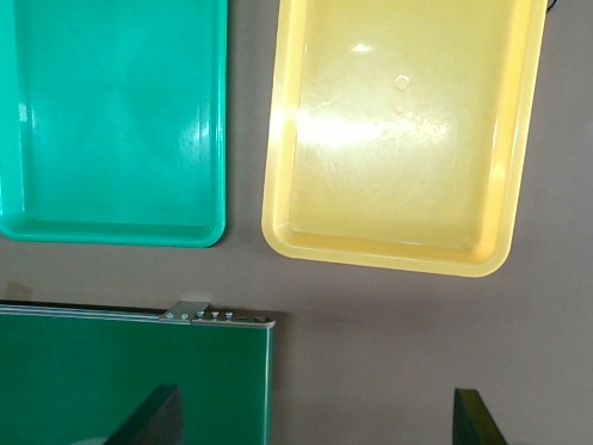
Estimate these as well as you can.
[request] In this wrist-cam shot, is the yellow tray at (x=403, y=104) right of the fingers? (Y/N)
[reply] Y
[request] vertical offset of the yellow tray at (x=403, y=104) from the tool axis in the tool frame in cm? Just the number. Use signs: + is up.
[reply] 16
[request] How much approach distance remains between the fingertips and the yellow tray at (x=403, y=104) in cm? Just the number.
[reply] 35
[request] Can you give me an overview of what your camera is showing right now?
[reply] Two shallow plastic trays, one green and one yellow, lie side by side on a grey-brown surface. Below the green one is part of a dark green panel with a metal edge and a metal fitting along its top. Two dark gripper fingers poke in at the bottom of the view.
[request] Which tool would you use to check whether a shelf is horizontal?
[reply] A spirit level
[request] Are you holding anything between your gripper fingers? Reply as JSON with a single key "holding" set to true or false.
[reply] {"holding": false}
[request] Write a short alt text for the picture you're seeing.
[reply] Overhead view of a green tray and a yellow tray on a grey-brown surface, with a metal-edged green panel below.
